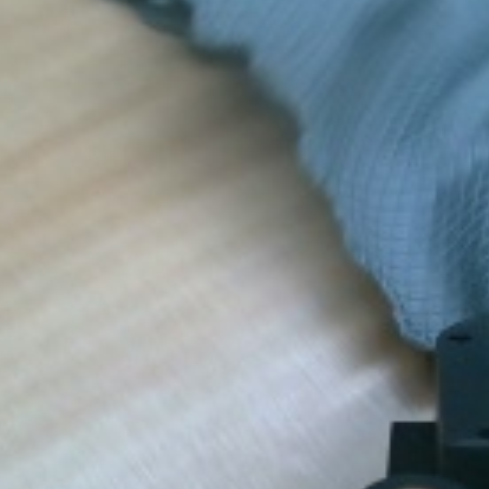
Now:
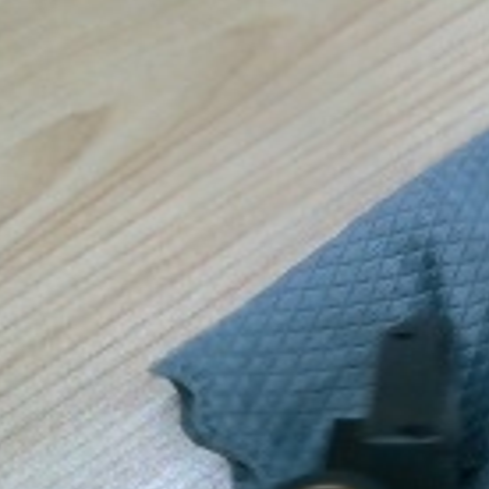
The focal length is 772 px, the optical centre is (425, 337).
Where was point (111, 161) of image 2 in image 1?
out of view
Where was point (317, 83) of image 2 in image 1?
out of view
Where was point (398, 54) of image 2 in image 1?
out of view
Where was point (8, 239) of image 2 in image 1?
out of view
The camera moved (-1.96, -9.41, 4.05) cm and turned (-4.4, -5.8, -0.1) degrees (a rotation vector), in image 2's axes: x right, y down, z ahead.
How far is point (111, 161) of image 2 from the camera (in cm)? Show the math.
Same point in image 1: out of view, so can't triangulate
Depth by eye ≈ 13.8 cm
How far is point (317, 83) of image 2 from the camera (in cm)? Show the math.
Same point in image 1: out of view, so can't triangulate
Depth by eye ≈ 14.4 cm
